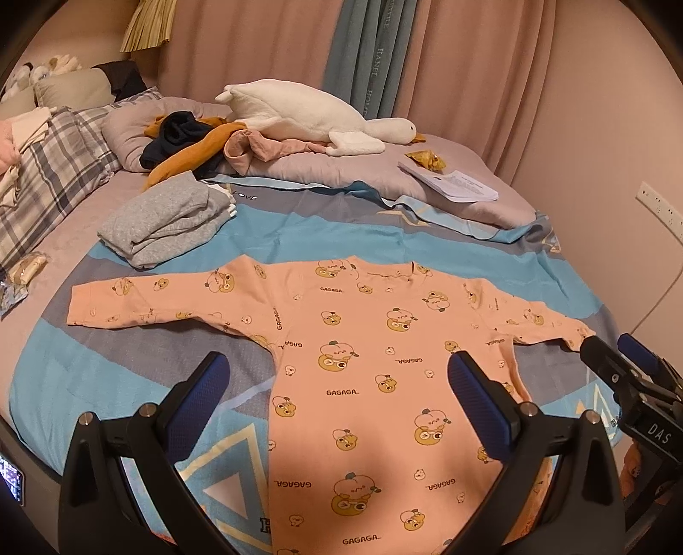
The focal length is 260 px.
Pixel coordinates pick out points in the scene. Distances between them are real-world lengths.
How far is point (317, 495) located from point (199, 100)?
1.730m

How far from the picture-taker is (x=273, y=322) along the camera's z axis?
319mm

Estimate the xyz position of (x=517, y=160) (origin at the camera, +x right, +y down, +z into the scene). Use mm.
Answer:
(1140, -777, 1299)

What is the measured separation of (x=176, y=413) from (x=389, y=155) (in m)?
0.910

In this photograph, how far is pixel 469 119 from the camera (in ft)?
3.861

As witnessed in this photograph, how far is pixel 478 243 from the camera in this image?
0.597 meters

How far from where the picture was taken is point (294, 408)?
0.800 feet

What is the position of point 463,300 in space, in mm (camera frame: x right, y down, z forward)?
(208, 36, 415)

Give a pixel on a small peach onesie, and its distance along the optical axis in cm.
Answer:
[363,363], 30.3 cm

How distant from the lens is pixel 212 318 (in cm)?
28.0

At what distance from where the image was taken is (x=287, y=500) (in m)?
0.170

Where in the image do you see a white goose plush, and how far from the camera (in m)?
(307, 115), 0.682 m

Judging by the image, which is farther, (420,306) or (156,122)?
(156,122)

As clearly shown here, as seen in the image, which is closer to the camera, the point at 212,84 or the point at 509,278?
the point at 509,278

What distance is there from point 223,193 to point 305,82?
42.27 inches

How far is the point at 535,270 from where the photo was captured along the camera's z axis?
0.545m

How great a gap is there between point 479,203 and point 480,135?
3.110 feet

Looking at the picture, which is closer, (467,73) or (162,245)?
(162,245)

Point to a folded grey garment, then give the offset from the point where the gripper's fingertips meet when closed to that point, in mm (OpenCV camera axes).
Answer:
[166, 222], offset (-302, -132, 239)

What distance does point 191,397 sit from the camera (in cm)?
7.4
